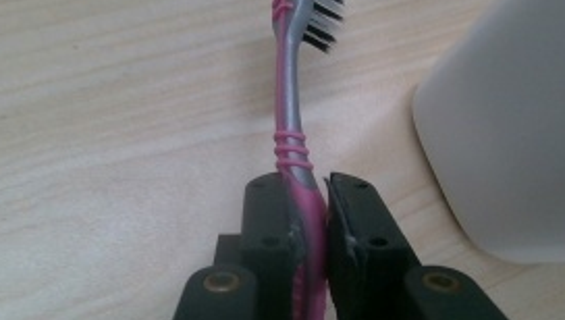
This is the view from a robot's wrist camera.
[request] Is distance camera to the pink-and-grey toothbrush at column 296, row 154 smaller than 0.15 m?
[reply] yes
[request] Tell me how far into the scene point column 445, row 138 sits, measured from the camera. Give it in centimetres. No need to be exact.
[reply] 14 cm
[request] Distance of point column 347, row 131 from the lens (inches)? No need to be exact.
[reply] 6 in
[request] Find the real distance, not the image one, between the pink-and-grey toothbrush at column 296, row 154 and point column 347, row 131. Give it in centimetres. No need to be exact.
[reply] 5 cm
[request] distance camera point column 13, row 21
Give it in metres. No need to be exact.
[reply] 0.14 m
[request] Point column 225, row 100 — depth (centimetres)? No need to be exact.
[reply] 14 cm
